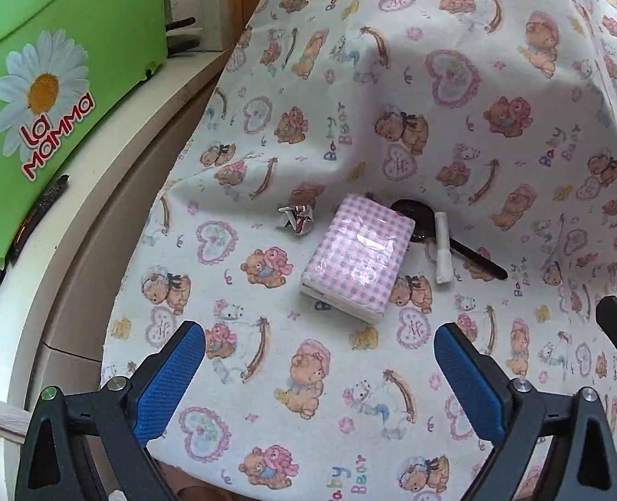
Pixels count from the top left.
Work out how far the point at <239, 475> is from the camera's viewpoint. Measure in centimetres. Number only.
13
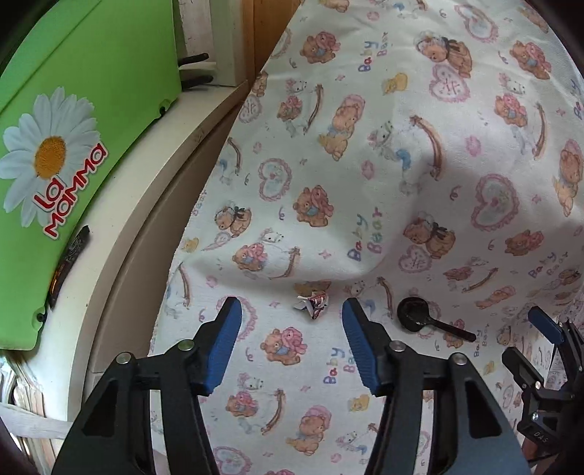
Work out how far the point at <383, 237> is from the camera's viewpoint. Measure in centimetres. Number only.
12
